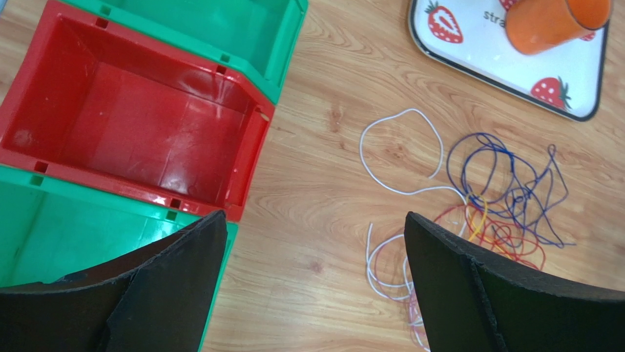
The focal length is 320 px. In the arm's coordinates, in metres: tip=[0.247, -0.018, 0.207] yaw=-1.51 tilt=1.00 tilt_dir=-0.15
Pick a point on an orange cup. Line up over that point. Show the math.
Orange cup: pixel (545, 22)
Spot straight below the gripper: (258, 212)
Offset right in the picture: about 0.353 m
Offset up in the picture: about 0.245 m
Picture right, in the arm's axes = (cos(yaw), sin(yaw)) = (cos(-1.51), sin(-1.51)) = (0.061, -0.998)
Picture up, in the arm's axes = (-sin(yaw), cos(yaw)) = (0.998, 0.061)
Move = offset right * picture right + offset up * picture up = 0.353 * (0.061, -0.998) + 0.245 * (0.998, 0.061) = (0.266, -0.337) m
Goal = tip + move = (0.247, -0.018) + (0.266, -0.337) = (0.513, -0.355) m
Length of the move = sqrt(0.266^2 + (-0.337)^2) = 0.429 m
Lined up before moving (within 0.02 m)? 0.429 >= 0.02, so no
